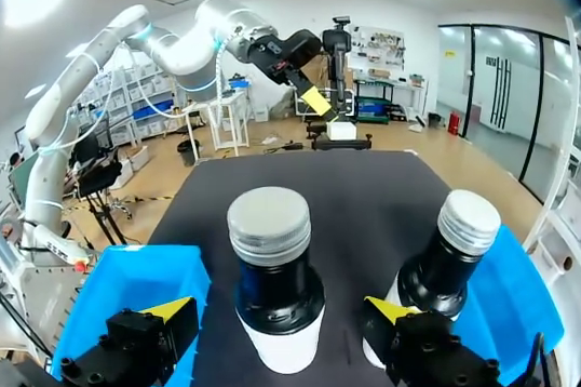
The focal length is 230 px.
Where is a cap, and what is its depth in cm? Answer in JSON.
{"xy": [270, 227], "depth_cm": 9.7}
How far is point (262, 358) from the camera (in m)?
0.197
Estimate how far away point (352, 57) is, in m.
3.279
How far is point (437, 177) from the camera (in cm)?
51.5
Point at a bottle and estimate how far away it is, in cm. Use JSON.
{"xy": [279, 292], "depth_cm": 11.6}
